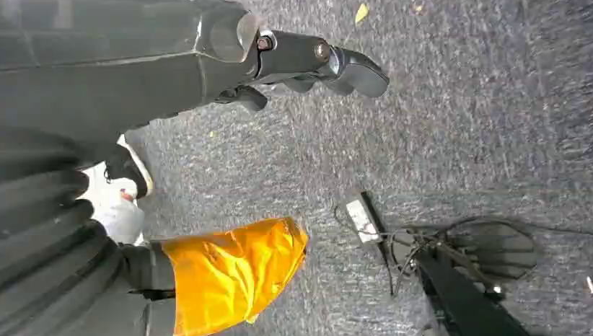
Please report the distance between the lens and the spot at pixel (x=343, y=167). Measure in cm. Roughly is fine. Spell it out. seventy centimetres
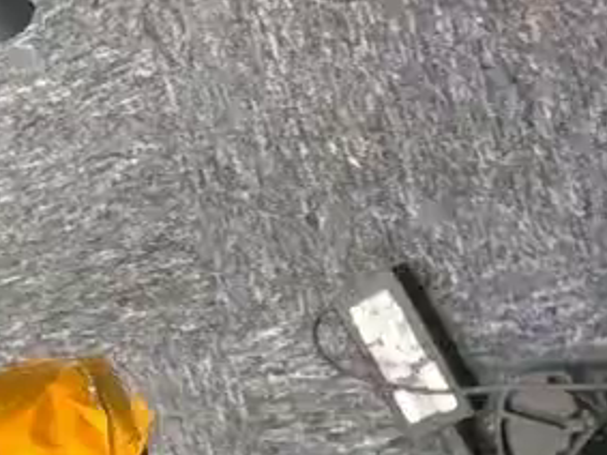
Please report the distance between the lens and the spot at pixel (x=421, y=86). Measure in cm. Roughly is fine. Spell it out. sixty-five centimetres
